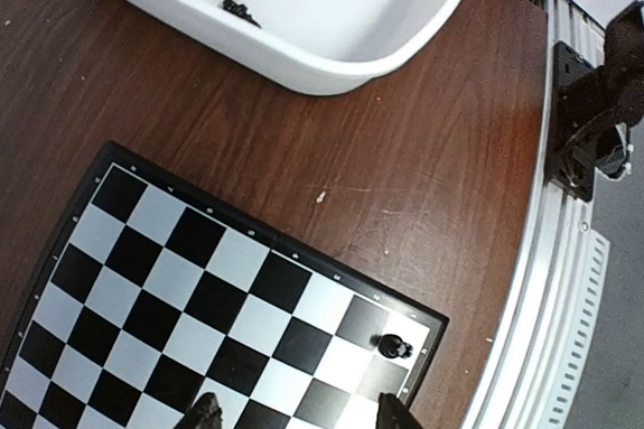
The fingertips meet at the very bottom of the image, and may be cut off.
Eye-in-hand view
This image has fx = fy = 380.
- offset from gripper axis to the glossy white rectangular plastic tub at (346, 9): right 42 mm / up 134 mm
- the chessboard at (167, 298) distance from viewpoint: 232 mm
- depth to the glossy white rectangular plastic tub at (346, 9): 311 mm
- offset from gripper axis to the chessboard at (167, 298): left 86 mm / down 57 mm
